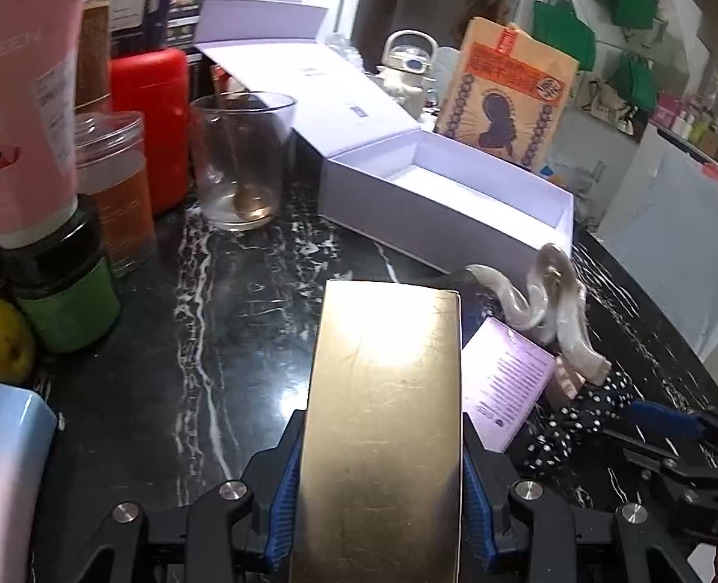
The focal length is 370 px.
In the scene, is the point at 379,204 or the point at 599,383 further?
the point at 379,204

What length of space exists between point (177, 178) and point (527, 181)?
0.406 metres

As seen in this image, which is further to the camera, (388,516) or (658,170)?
(658,170)

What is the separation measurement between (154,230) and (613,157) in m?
2.481

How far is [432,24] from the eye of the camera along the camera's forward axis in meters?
2.514

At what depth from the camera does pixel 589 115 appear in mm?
1932

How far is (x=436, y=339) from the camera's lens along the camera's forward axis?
0.351ft

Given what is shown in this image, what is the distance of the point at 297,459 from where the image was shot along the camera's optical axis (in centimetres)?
9.1

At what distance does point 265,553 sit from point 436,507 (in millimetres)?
46

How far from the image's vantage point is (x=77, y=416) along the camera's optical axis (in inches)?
6.03

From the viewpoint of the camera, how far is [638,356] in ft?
0.896

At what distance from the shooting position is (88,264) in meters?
0.170

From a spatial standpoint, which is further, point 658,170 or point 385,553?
point 658,170

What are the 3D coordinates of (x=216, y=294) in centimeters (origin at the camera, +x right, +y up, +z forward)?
(-9.9, -0.1, 24.5)

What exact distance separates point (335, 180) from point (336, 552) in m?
0.293

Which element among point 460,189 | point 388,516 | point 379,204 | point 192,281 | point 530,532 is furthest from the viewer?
point 460,189

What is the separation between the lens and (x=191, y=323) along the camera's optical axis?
22.1cm

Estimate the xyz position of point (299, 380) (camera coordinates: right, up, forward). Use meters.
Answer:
(-0.034, -0.050, 0.204)

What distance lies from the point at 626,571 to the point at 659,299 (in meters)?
0.958

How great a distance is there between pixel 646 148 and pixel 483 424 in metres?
1.925

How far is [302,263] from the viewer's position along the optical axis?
0.939 ft

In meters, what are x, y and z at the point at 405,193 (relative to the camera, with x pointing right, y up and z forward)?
(0.037, 0.080, 0.291)

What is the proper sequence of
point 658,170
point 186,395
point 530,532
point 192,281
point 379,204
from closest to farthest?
point 530,532
point 186,395
point 192,281
point 379,204
point 658,170
